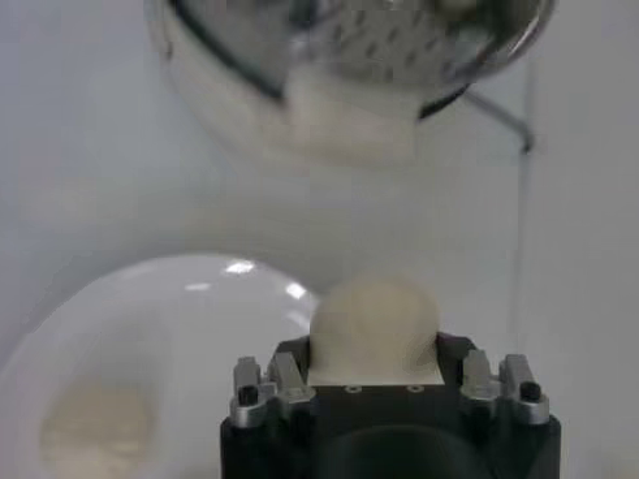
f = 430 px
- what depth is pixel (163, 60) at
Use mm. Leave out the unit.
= 411
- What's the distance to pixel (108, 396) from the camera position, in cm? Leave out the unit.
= 37
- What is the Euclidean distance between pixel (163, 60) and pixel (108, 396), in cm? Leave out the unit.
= 30
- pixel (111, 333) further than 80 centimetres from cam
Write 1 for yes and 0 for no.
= 0
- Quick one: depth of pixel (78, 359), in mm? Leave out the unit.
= 364
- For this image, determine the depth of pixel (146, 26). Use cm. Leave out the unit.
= 42
